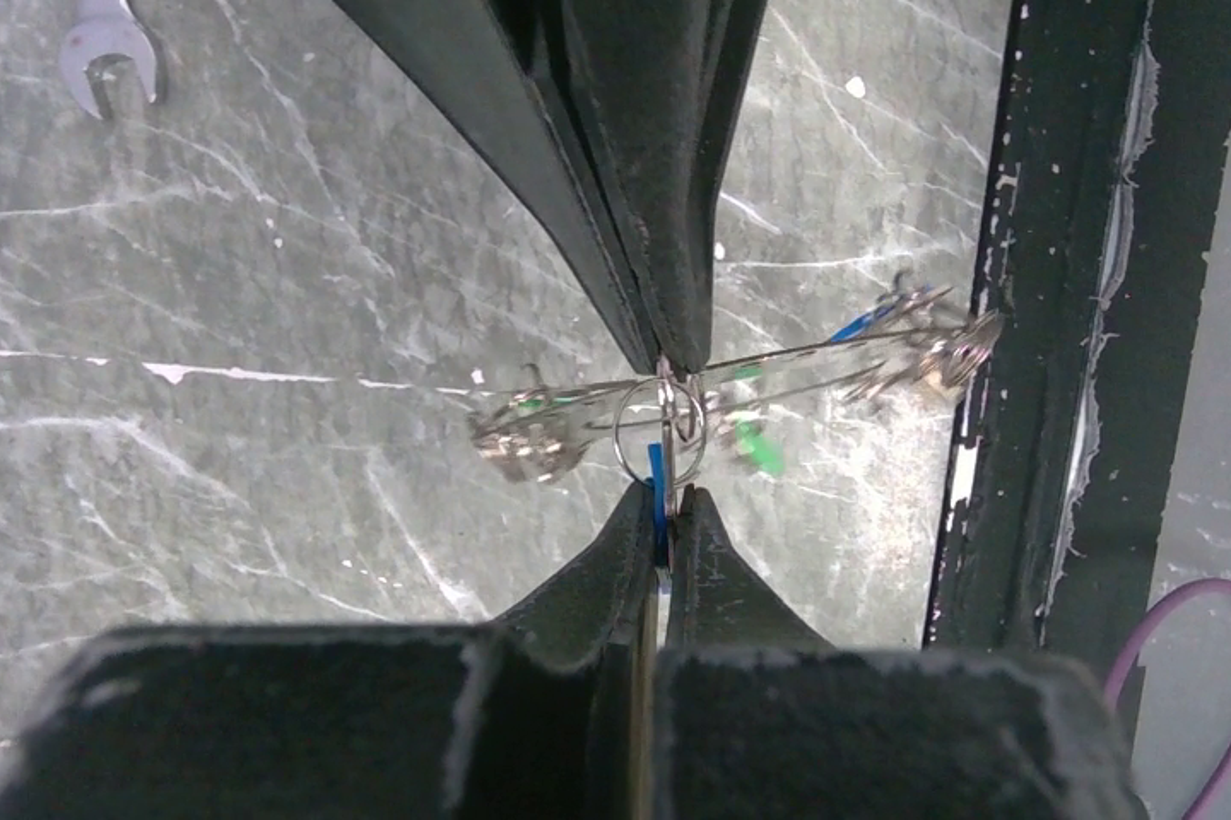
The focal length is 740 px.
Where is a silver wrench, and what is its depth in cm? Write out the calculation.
Location: (106, 38)
Edge pixels: (62, 70), (151, 39)
Apparent size = √((151 − 62)² + (70 − 39)²) = 94 px
True size ≈ 4.7 cm
Distance = focal length × true size / apparent size = 740 × 4.7 / 94 = 37.0 cm
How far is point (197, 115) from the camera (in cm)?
36.8
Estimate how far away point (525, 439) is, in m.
0.40
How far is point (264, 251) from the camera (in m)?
0.38
